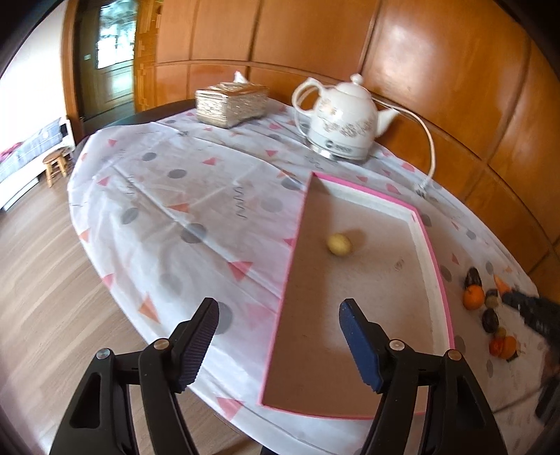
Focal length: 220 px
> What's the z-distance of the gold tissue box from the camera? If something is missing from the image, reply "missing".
40.6 centimetres
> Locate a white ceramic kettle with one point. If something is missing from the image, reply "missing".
column 344, row 119
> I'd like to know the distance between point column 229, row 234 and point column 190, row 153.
22.3 centimetres
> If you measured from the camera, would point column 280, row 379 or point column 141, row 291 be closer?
Point column 280, row 379
